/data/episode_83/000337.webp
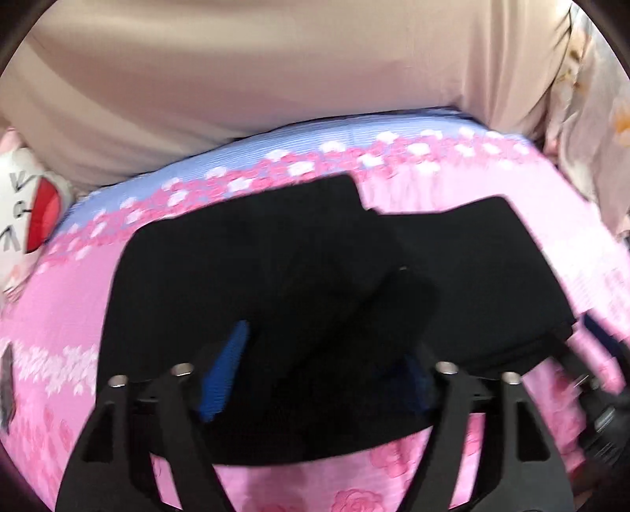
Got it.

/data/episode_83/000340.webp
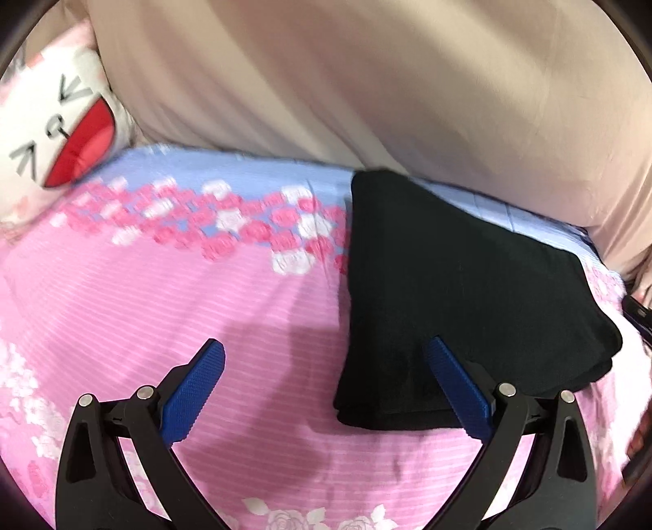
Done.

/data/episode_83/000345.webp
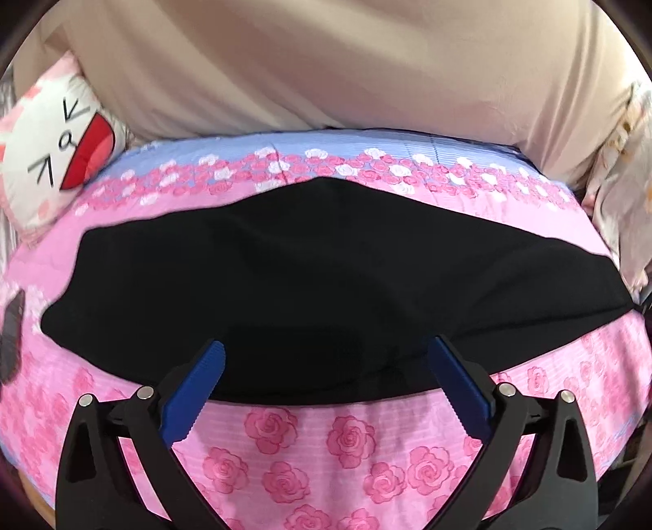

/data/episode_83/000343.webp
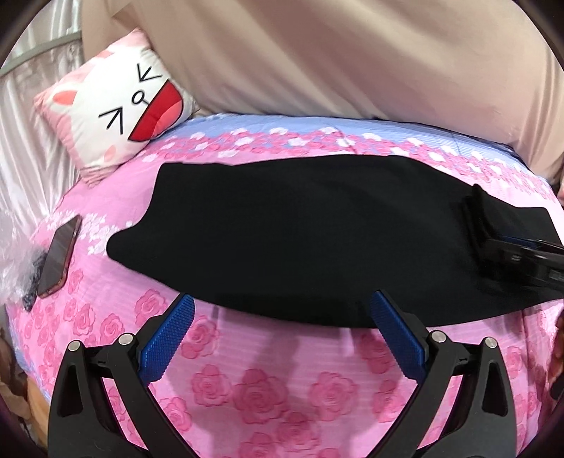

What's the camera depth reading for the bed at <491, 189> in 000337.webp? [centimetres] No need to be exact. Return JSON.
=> {"estimate_cm": 27}
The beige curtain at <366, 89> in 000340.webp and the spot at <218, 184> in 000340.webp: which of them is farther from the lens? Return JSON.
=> {"estimate": "spot at <218, 184> in 000340.webp"}
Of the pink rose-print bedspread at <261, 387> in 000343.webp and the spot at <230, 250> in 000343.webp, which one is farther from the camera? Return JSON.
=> {"estimate": "spot at <230, 250> in 000343.webp"}
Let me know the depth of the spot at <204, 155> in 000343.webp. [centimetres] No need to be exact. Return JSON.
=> {"estimate_cm": 36}
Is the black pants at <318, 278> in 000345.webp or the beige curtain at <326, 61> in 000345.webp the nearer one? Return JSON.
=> {"estimate": "black pants"}
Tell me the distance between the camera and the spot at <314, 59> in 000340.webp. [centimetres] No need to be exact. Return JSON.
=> {"estimate_cm": 20}
